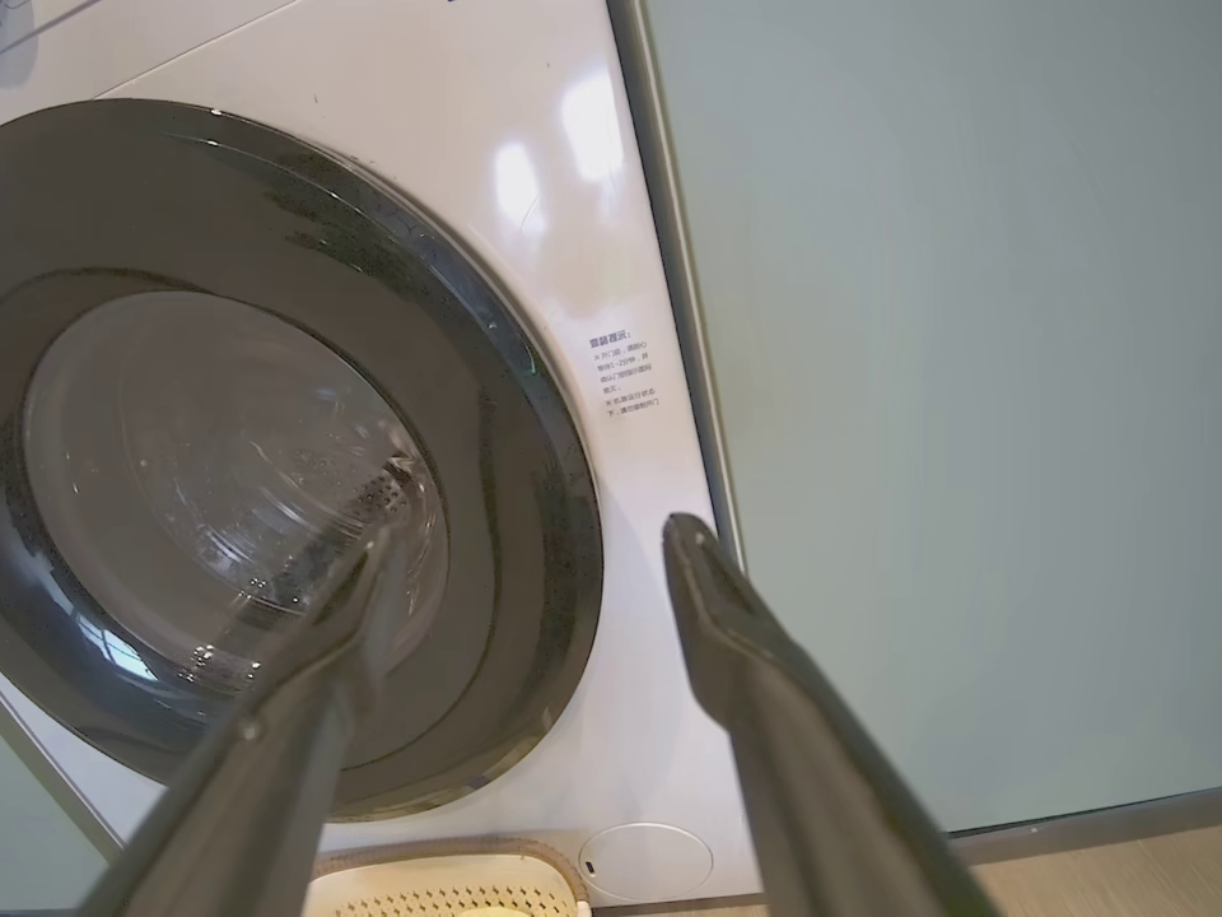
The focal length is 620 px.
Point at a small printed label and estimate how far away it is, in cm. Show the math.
Position in the image: (621, 358)
Edges: (614, 331), (636, 412)
Apparent span = √((636 - 614)² + (412 - 331)²) = 84 px
Actual span ≈ 4.6 cm
Depth = focal length × actual span / apparent span = 620 × 4.6 / 84 = 34.0 cm
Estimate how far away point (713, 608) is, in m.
0.08
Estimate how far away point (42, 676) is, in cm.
44.2
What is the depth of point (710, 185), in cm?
29.8
